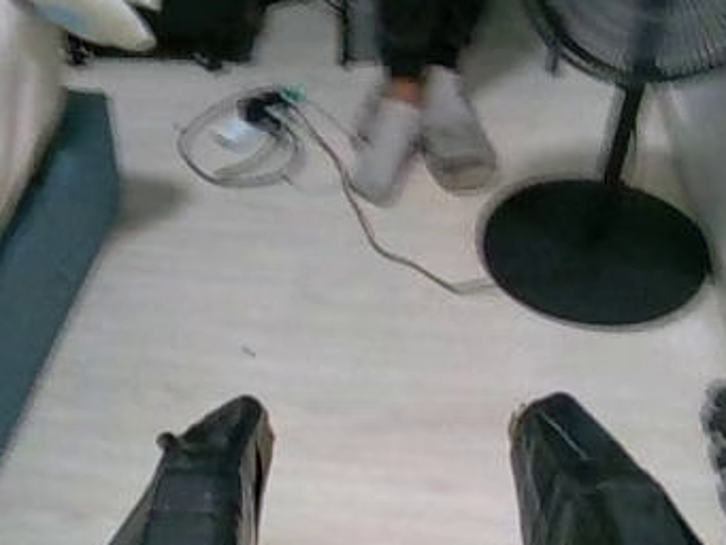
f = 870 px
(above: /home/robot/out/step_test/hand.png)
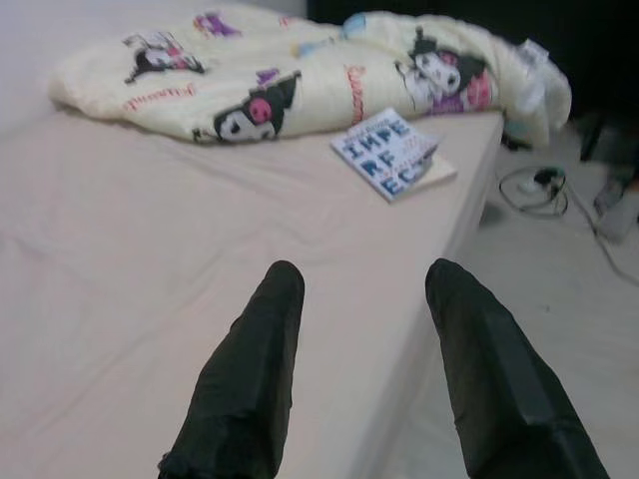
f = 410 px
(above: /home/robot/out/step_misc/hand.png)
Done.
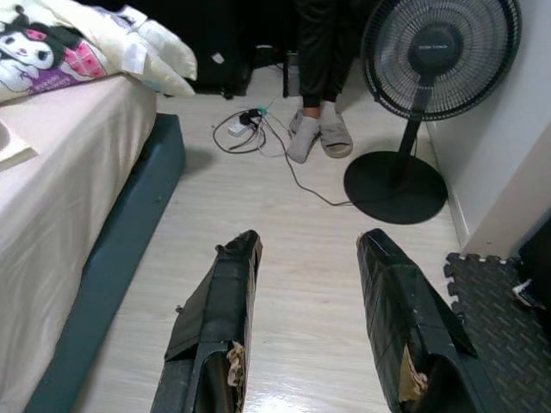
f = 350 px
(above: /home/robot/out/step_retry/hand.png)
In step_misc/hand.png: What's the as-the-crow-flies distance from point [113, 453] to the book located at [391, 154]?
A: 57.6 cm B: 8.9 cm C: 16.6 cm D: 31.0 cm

A

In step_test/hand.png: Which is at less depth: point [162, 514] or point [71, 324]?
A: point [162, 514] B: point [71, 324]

A

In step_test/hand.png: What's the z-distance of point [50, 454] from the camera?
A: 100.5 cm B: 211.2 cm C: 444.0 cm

A

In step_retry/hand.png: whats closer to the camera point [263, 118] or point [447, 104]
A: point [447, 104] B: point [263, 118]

A

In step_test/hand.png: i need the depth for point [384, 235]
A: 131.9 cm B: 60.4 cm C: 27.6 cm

A

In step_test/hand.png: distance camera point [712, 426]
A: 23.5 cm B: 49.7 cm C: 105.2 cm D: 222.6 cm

C

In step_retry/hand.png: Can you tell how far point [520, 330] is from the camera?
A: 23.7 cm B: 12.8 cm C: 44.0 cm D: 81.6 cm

D

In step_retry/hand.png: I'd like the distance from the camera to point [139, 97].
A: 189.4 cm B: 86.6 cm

B

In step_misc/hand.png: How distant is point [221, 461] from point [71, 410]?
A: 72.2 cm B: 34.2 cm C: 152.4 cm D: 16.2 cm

B

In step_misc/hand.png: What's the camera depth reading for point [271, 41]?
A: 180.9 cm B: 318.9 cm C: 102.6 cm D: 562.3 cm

C

